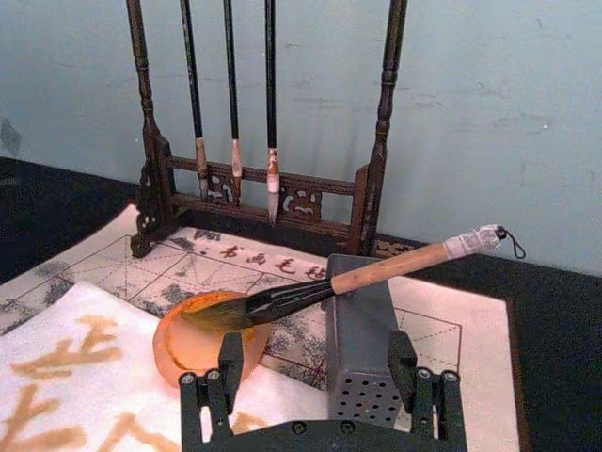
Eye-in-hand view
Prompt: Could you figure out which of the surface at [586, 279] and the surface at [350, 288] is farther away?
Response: surface at [586, 279]

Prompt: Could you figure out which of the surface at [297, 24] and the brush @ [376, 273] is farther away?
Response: surface at [297, 24]

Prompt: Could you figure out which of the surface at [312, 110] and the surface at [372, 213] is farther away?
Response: surface at [312, 110]

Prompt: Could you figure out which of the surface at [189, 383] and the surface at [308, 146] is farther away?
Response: surface at [308, 146]

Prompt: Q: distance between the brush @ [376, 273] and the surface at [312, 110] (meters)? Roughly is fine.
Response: 0.27

